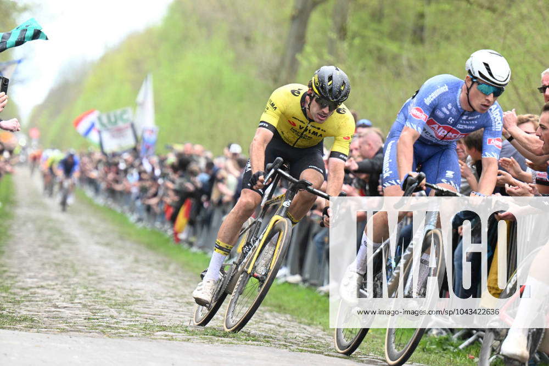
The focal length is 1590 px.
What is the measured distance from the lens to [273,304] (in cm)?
2087

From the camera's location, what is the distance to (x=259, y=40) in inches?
2317

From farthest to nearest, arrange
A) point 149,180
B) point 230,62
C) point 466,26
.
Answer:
point 230,62 → point 149,180 → point 466,26

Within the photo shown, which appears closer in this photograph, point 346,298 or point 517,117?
point 346,298

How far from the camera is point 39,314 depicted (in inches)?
543

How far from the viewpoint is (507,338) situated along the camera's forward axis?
31.1 feet

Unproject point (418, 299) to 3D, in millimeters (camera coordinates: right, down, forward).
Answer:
(1006, 816, 11148)

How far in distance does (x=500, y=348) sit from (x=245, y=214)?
4359mm

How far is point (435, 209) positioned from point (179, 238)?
2939 centimetres

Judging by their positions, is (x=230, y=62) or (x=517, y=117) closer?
(x=517, y=117)

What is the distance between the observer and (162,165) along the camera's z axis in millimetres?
50875

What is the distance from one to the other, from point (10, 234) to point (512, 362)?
2782 centimetres

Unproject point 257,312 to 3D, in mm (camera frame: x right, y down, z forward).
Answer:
(-198, 1482, 18187)

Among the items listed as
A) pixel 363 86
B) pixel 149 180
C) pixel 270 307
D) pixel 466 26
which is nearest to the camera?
pixel 270 307

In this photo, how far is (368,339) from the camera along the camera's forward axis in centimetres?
1611

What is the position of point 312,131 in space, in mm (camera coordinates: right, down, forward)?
(342, -458, 14250)

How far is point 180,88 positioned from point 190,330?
65.7 meters

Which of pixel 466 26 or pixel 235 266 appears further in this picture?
pixel 466 26

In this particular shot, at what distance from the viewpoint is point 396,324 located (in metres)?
11.4

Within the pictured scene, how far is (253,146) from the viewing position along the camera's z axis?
13.7 metres

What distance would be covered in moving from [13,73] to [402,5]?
24334 mm

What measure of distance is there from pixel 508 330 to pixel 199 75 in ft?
215

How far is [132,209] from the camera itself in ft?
210
